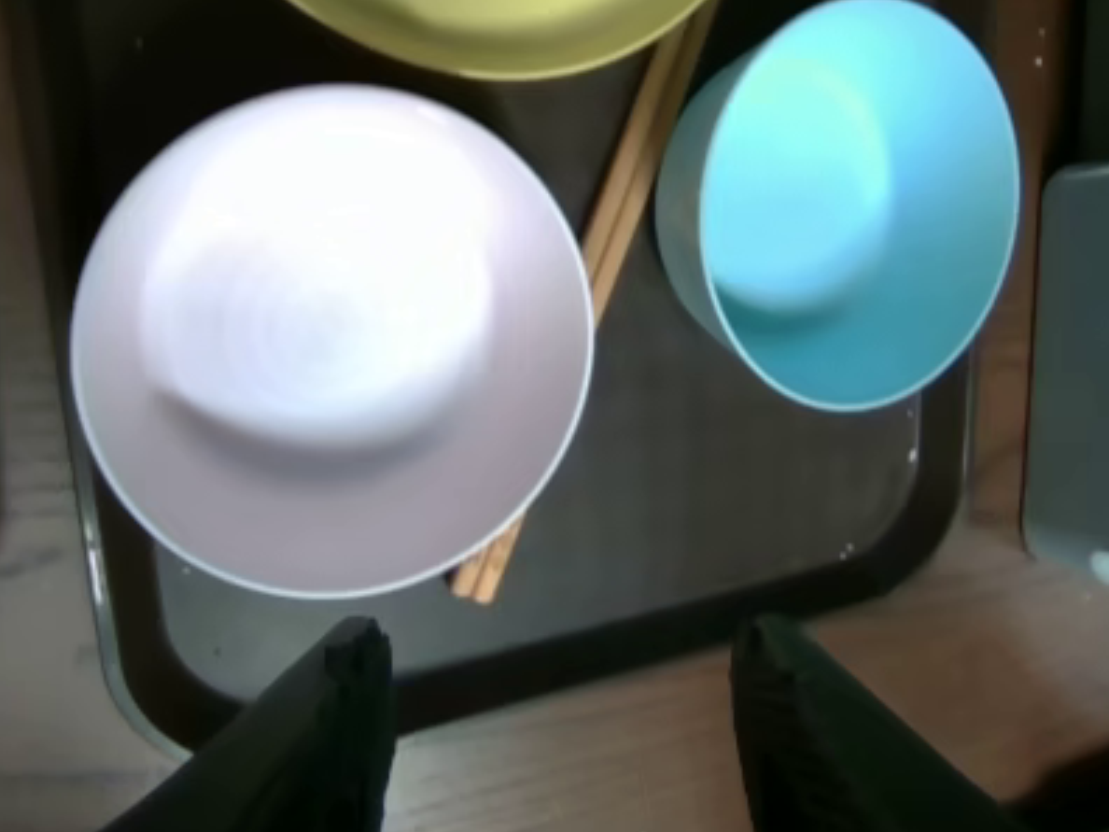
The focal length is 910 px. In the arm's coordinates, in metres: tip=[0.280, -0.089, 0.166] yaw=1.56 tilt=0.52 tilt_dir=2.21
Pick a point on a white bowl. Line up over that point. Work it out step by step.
White bowl: pixel (334, 323)
Going straight down, the gripper lands at: (291, 377)
Error right in the picture ≈ 0.013 m
Error up in the picture ≈ 0.014 m
Picture right, in the arm's axes = (cos(yaw), sin(yaw)) = (cos(1.56), sin(1.56)) = (0.011, 1.000)
Picture up, in the arm's axes = (-sin(yaw), cos(yaw)) = (-1.000, 0.011)
Move = error right * picture right + error up * picture up = 0.013 * (0.011, 1.000) + 0.014 * (-1.000, 0.011) = (-0.014, 0.013) m
Target = tip + move = (0.280, -0.089) + (-0.014, 0.013) = (0.266, -0.076) m
Length of the move = sqrt((-0.014)^2 + 0.013^2) = 0.019 m
Lined up before the move (within 0.02 m)? 0.019 < 0.02, so yes
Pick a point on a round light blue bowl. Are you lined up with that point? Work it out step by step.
Round light blue bowl: pixel (838, 200)
Going straight down, the gripper lands at: (291, 377)
Error right in the picture ≈ 0.184 m
Error up in the picture ≈ 0.050 m
Picture right, in the arm's axes = (cos(yaw), sin(yaw)) = (cos(1.56), sin(1.56)) = (0.011, 1.000)
Picture up, in the arm's axes = (-sin(yaw), cos(yaw)) = (-1.000, 0.011)
Move = error right * picture right + error up * picture up = 0.184 * (0.011, 1.000) + 0.050 * (-1.000, 0.011) = (-0.048, 0.185) m
Target = tip + move = (0.280, -0.089) + (-0.048, 0.185) = (0.232, 0.096) m
Length of the move = sqrt((-0.048)^2 + 0.185^2) = 0.191 m
Lined up (within 0.02 m)? 0.191 >= 0.02, so no
